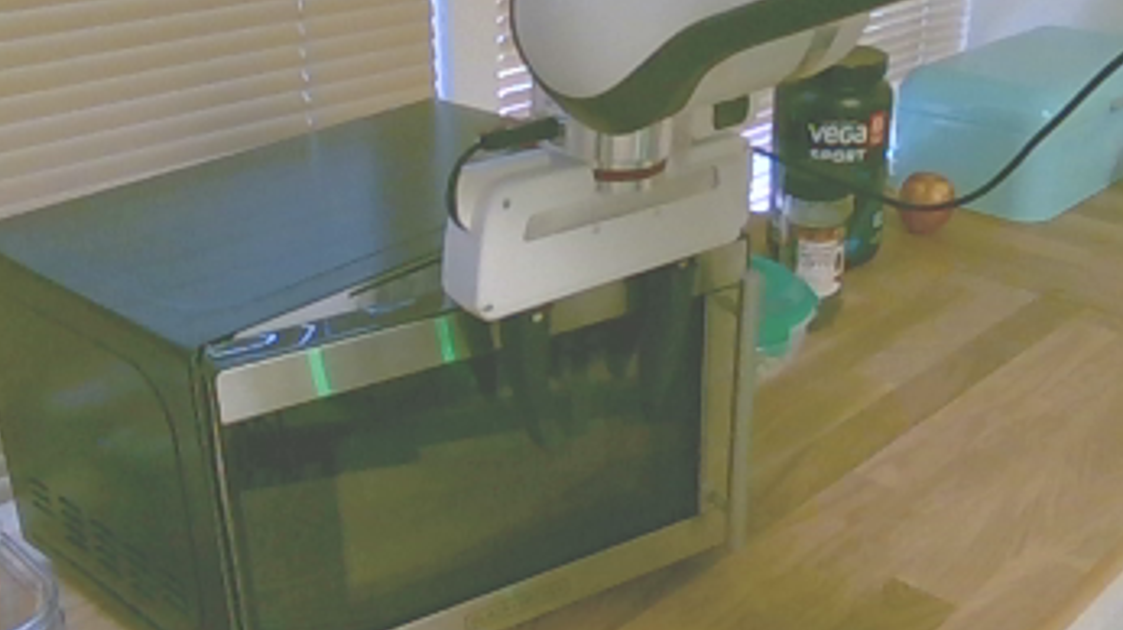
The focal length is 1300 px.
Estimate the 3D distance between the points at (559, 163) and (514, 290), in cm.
6.9
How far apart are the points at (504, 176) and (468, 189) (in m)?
0.02
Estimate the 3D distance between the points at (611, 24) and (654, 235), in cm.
23.2
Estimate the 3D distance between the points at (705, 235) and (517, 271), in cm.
13.7
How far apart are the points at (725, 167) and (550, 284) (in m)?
0.13
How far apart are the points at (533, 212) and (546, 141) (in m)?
0.04
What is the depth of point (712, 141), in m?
0.72
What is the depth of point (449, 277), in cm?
67.8
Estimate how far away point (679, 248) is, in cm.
74.7
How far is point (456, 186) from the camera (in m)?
0.65
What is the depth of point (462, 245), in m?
0.66
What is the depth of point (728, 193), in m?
0.76
